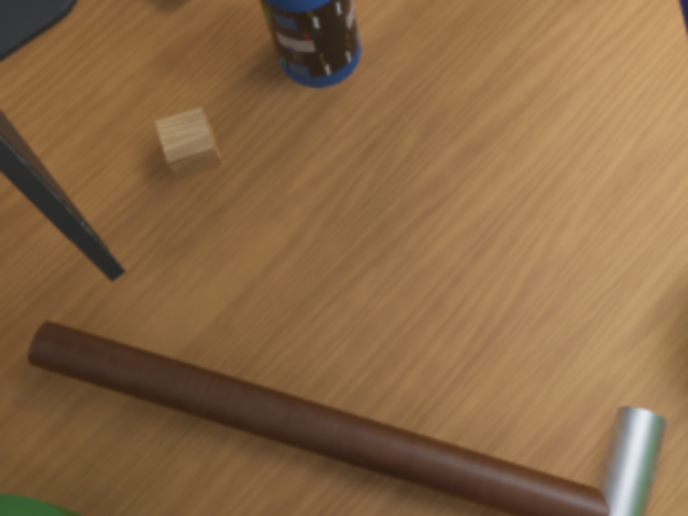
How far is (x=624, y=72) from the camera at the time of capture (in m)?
0.682

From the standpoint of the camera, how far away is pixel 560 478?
599 millimetres

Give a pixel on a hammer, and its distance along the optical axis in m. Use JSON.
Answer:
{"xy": [405, 456], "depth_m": 0.604}

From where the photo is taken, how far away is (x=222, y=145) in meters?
0.693

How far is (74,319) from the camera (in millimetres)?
670
